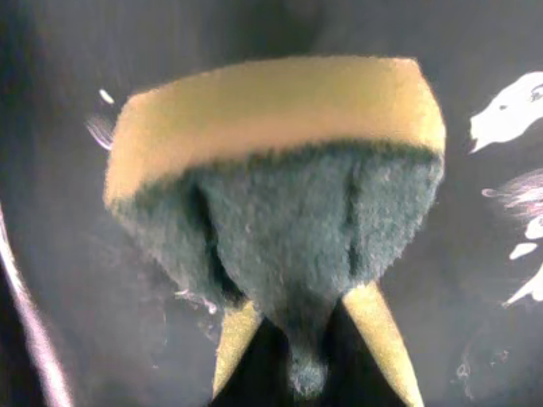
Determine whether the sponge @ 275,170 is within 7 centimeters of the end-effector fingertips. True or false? True
